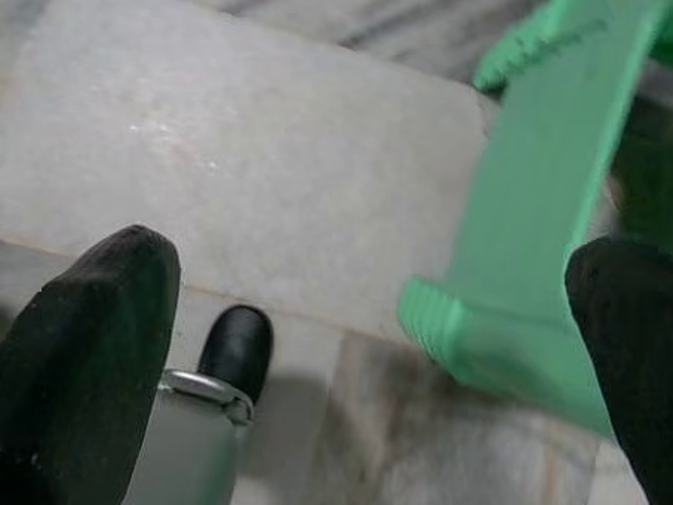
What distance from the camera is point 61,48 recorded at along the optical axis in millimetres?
621

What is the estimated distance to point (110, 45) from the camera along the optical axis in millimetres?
626

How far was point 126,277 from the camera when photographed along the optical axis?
80 mm

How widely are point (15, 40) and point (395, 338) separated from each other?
1.702 feet

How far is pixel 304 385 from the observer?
26.38 inches

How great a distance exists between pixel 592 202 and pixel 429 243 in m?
0.276

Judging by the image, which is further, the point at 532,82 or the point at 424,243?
the point at 424,243

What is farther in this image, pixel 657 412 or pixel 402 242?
pixel 402 242

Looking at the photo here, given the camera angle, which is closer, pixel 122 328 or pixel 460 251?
pixel 122 328

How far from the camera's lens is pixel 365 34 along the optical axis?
655 millimetres

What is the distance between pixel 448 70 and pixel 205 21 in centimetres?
27.4

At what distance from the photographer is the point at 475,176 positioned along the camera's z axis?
0.617 m

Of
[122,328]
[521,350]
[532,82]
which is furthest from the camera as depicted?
[532,82]

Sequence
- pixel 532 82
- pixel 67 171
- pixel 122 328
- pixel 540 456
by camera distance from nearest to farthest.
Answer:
pixel 122 328, pixel 532 82, pixel 67 171, pixel 540 456

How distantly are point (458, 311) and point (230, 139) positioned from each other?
0.993 ft

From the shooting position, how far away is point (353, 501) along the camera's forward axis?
0.679 metres

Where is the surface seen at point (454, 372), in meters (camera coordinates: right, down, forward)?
(0.103, 0.104, 0.534)

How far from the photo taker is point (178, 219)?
640 mm

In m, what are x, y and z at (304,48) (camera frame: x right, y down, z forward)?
(-0.035, -0.226, 0.648)

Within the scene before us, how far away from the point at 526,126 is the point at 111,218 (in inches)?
16.84

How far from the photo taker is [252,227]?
649 millimetres

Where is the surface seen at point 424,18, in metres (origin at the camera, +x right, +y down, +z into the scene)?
(0.099, -0.264, 0.661)

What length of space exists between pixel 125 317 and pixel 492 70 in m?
0.615
